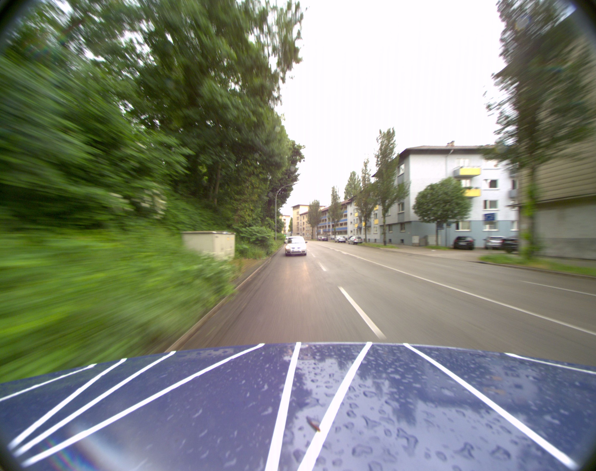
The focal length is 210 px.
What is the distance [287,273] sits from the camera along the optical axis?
945 cm

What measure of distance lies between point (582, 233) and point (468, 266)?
24.7 feet

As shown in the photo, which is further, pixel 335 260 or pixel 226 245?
pixel 335 260

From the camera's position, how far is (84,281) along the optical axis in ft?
10.7

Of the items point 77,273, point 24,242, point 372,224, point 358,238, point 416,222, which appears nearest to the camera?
point 77,273

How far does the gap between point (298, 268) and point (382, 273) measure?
376 centimetres

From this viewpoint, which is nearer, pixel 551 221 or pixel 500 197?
pixel 551 221

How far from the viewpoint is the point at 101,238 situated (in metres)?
6.15

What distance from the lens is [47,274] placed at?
278cm

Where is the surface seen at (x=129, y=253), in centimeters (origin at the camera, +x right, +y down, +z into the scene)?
(-402, 37, 495)

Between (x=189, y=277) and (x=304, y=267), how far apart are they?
5.72 metres

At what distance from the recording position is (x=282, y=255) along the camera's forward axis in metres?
18.0

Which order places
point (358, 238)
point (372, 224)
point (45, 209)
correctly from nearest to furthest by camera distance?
point (45, 209) < point (358, 238) < point (372, 224)

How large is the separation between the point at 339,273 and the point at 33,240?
338 inches

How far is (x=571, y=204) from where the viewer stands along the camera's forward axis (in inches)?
452

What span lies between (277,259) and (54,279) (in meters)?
12.3

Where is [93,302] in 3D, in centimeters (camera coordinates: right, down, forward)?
(-251, 79, 255)

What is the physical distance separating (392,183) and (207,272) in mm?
27032

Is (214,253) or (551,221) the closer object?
(214,253)

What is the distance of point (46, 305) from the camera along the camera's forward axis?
227 centimetres

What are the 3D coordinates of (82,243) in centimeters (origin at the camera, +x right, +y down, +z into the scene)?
(-520, 14, 502)

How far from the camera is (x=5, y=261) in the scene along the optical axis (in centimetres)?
284

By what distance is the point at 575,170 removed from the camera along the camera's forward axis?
11.3 metres
